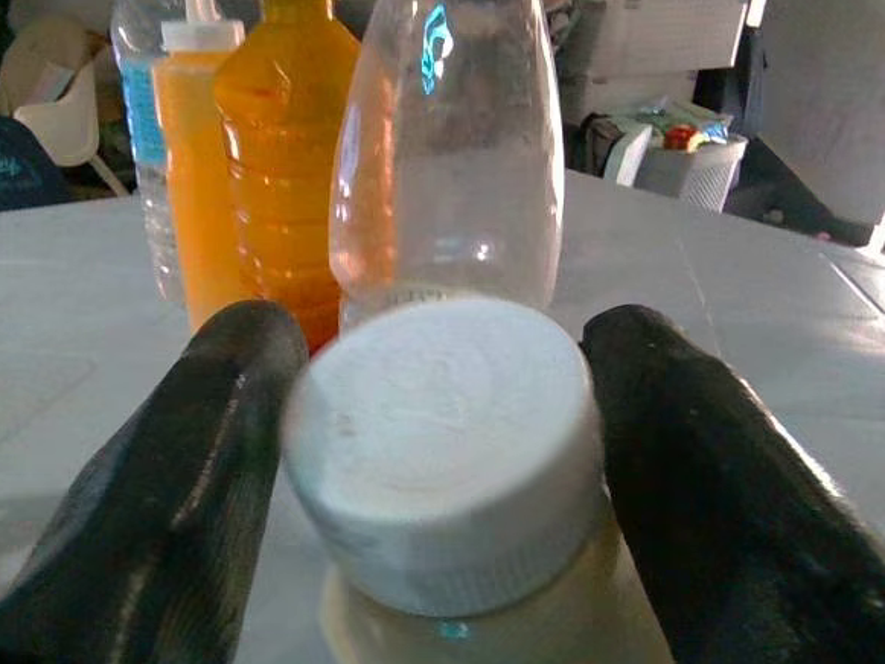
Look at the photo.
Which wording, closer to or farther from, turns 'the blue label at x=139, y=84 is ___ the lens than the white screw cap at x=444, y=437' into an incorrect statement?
closer to
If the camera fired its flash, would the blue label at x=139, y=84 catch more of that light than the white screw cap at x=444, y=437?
no
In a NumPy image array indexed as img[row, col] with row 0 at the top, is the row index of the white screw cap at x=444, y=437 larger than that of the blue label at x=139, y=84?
yes
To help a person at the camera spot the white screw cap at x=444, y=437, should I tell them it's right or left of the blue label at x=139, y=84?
right
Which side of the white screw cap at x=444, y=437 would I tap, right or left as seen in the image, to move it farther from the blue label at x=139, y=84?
left
